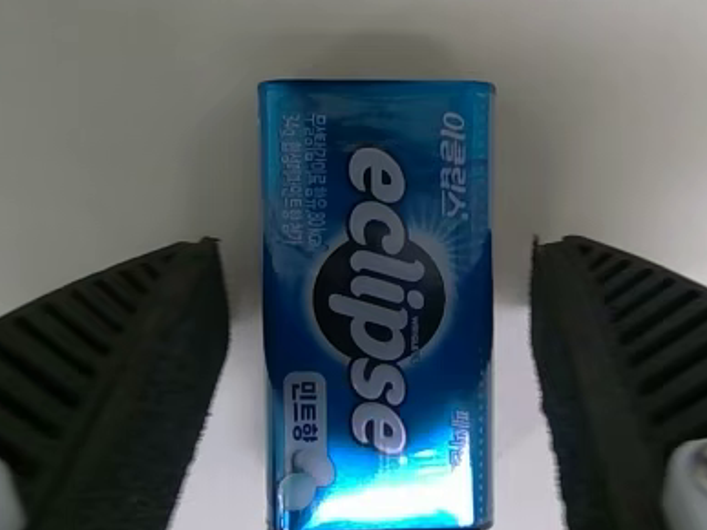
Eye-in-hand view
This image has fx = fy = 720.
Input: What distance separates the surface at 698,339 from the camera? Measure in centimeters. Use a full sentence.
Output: Relative to the camera, the surface at 698,339 sits at a depth of 8.3 centimeters.
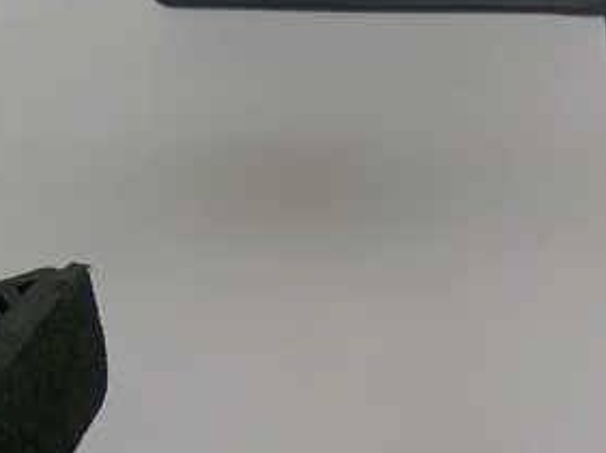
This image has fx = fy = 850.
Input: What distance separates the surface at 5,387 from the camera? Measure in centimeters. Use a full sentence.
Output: Relative to the camera, the surface at 5,387 sits at a depth of 9.3 centimeters.
